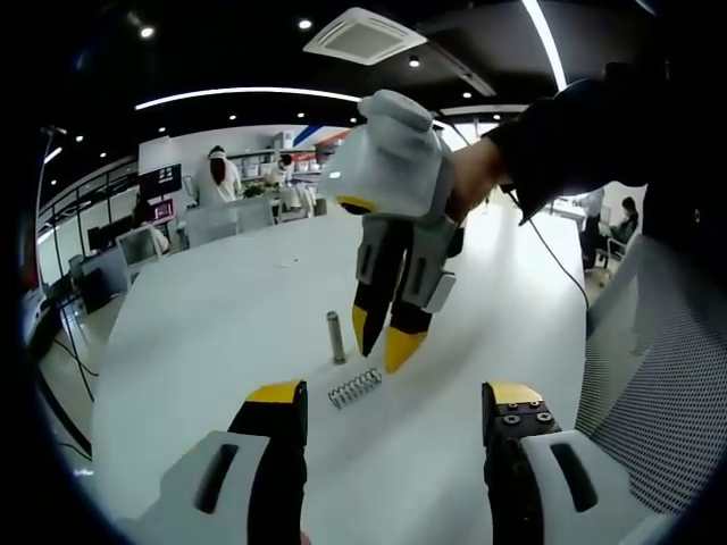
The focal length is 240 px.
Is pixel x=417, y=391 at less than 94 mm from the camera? no
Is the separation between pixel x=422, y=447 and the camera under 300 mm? yes
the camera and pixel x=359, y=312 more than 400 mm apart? no
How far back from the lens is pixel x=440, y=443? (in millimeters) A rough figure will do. about 153 mm
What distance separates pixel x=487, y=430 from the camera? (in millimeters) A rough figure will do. about 76 mm
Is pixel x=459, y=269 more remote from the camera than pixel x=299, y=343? yes
